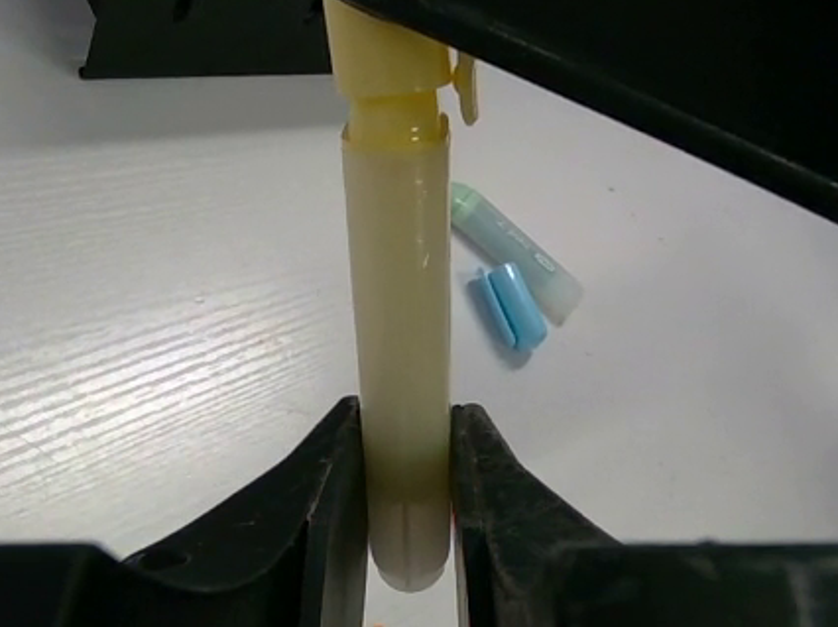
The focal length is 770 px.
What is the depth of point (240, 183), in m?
0.331
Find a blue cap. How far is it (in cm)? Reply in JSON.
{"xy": [518, 321], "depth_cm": 35.9}
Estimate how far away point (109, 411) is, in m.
0.260
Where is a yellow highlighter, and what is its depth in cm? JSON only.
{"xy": [390, 69], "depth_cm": 9.3}
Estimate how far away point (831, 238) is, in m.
0.605
